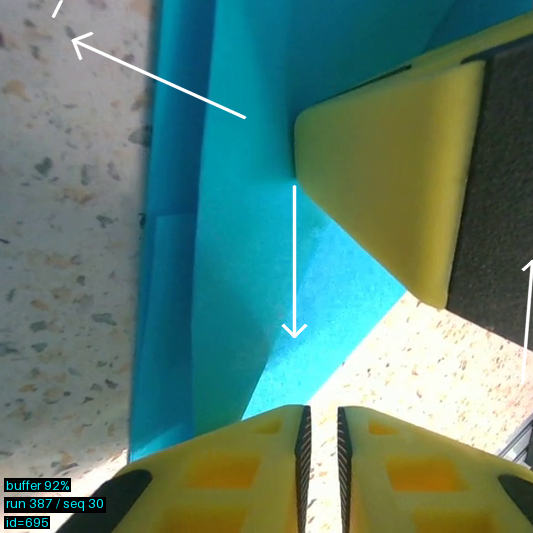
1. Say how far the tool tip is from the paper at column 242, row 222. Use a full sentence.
The separation between the fingertips and the paper at column 242, row 222 measures 4.6 centimetres.
